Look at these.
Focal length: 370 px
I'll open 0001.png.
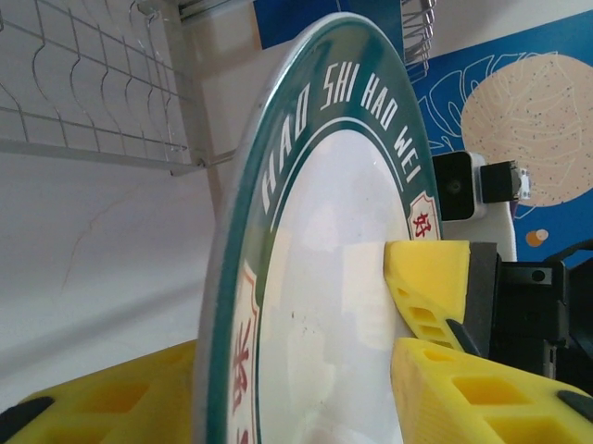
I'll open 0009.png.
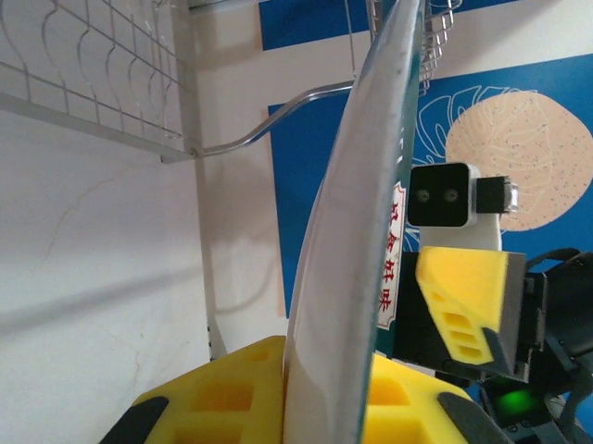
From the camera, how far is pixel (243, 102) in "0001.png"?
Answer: 28.4 in
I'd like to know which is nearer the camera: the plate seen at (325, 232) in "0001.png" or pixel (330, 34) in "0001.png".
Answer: pixel (330, 34) in "0001.png"
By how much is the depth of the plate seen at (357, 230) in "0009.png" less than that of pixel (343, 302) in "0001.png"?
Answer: 2.3 in
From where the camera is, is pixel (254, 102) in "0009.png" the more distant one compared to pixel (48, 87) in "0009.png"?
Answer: yes
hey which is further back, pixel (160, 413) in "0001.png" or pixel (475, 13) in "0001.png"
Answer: pixel (475, 13) in "0001.png"
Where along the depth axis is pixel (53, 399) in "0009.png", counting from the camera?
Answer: 13.5 in
